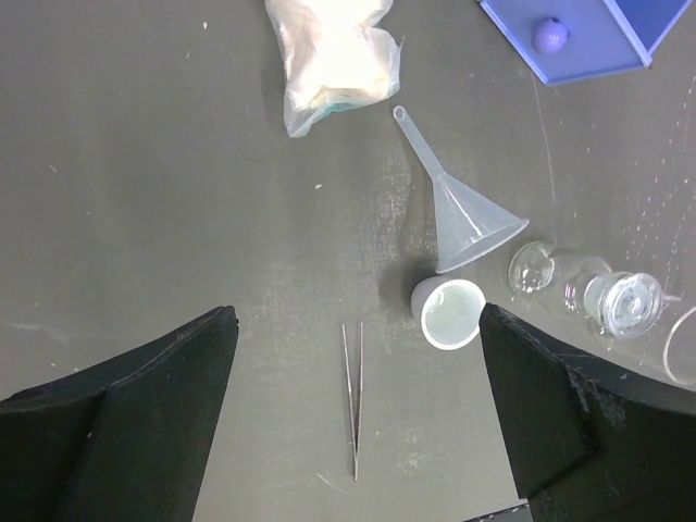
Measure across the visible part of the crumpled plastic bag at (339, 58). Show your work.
Real size ~ 6.4 cm
Edges: (283, 68), (399, 49)
Size in pixels = sqrt((399 - 283)**2 + (68 - 49)**2) = 118 px
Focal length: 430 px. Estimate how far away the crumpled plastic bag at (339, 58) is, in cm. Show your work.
Distance from the camera = focal length * real size / size in pixels = 430 * 6.4 / 118 = 23.3 cm
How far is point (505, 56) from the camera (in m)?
0.28
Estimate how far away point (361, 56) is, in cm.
21.9
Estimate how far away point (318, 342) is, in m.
0.29
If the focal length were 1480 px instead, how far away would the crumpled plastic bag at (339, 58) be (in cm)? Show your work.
Distance from the camera = focal length * real size / size in pixels = 1480 * 6.4 / 118 = 80.3 cm
